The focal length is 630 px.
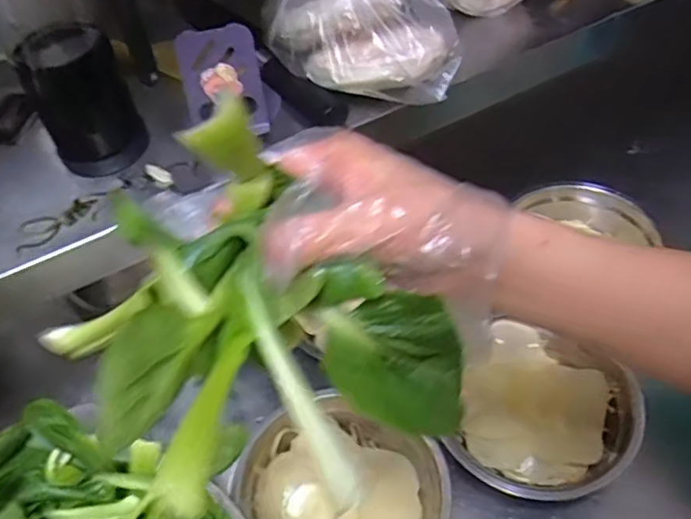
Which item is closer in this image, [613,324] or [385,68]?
[613,324]

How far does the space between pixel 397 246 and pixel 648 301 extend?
15.1 centimetres

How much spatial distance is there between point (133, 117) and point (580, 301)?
36.9 cm

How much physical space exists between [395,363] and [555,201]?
548 mm

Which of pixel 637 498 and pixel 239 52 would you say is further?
pixel 637 498

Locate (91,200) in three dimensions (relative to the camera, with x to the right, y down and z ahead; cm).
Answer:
(-19.5, -4.5, 48.0)

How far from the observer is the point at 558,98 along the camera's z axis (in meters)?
0.724

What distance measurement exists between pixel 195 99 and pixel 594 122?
0.521 m

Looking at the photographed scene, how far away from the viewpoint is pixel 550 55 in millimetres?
574

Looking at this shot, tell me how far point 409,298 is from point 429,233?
30 millimetres

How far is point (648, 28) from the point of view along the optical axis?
64.2 centimetres

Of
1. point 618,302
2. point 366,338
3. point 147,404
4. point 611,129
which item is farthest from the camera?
point 611,129

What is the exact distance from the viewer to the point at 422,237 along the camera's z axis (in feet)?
0.852

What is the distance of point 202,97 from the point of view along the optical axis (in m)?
0.481

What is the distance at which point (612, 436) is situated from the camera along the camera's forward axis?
2.004 feet

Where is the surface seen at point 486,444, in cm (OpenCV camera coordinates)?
(13.5, 17.6, 60.2)

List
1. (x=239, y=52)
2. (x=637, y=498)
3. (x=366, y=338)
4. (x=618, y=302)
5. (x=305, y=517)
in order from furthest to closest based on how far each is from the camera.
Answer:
(x=637, y=498) → (x=305, y=517) → (x=239, y=52) → (x=618, y=302) → (x=366, y=338)

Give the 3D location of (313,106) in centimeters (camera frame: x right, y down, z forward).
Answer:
(-2.6, -12.6, 51.5)

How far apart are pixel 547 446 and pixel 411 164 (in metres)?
0.415

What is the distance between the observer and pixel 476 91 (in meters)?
0.592

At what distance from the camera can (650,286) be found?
322mm

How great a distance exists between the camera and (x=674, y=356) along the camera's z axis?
338 millimetres

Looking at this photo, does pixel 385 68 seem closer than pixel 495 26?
Yes
